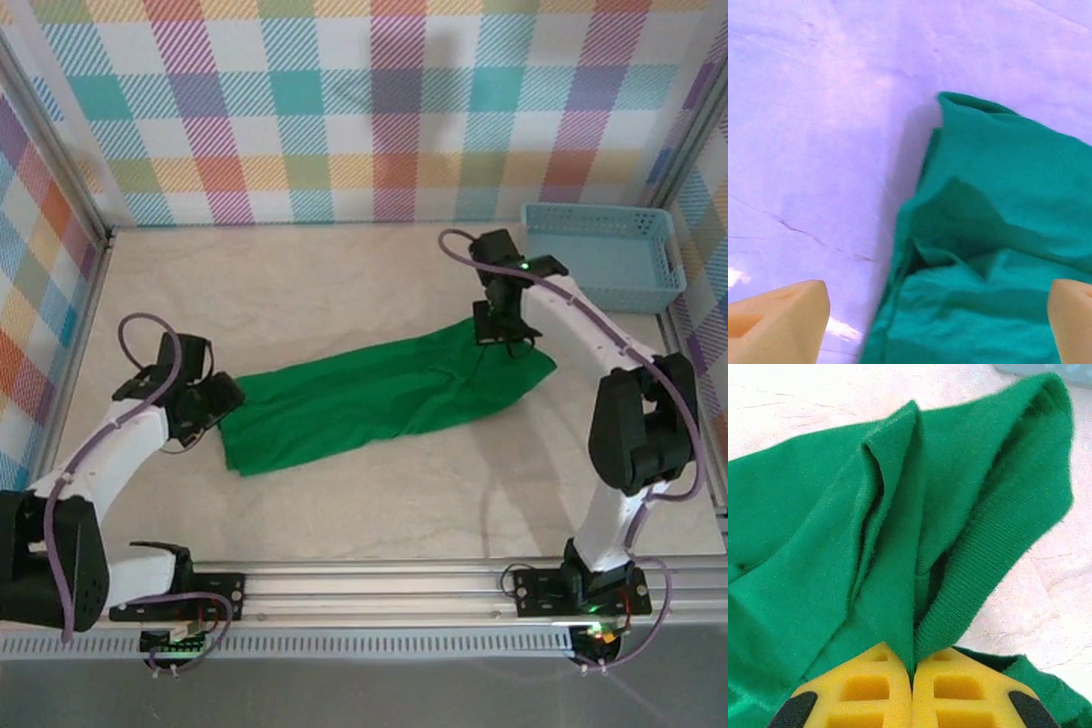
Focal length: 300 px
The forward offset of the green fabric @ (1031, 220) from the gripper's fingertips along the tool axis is 6.7 cm.
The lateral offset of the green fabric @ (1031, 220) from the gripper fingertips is 5.1 cm right.
